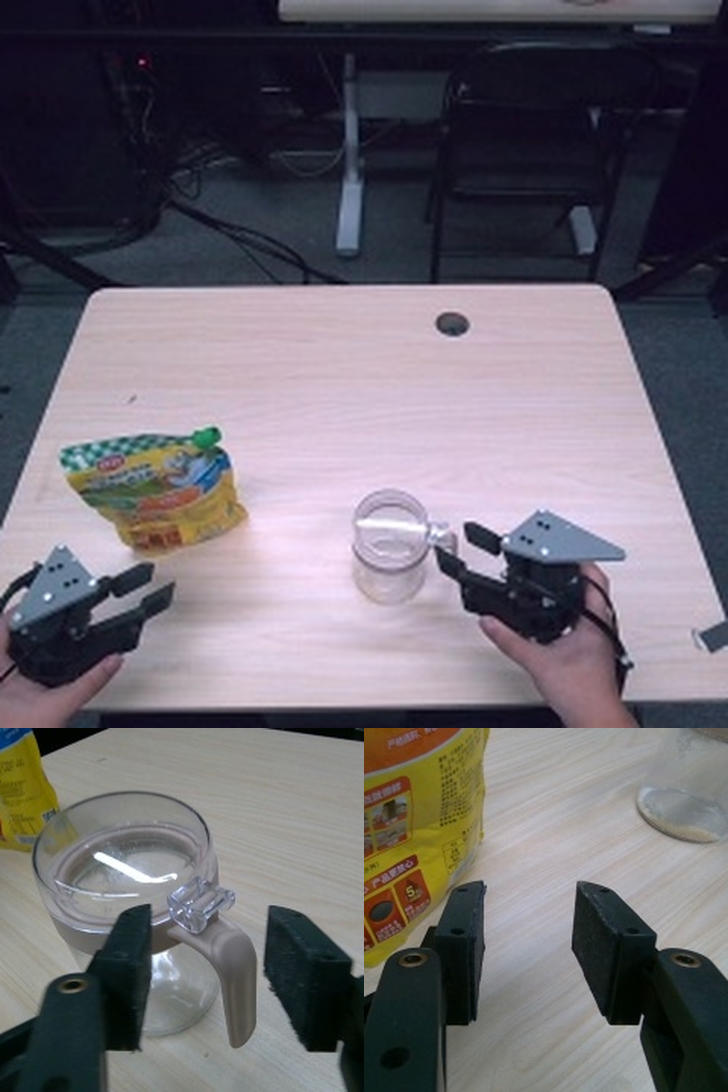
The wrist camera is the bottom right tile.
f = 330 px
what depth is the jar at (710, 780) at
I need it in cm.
24.2 cm
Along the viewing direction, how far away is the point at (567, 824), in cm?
26.7 cm
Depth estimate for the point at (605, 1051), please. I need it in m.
0.163 m
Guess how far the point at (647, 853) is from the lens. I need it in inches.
10.2 in
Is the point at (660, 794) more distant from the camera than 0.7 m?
No
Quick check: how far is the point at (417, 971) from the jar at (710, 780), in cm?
24.7 cm
